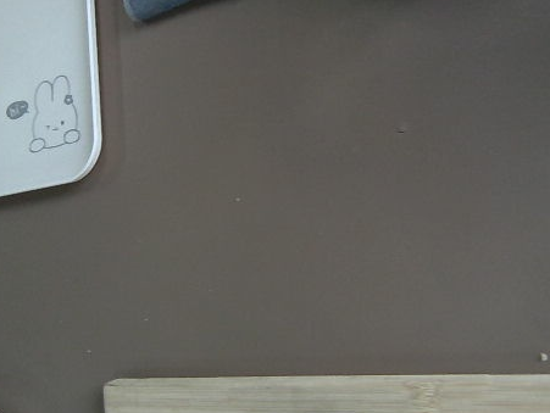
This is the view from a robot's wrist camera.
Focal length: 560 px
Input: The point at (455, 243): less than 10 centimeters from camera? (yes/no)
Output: no
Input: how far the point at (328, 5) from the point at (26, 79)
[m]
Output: Looks like 0.296 meters.
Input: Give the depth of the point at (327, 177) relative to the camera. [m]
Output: Its depth is about 0.384 meters.
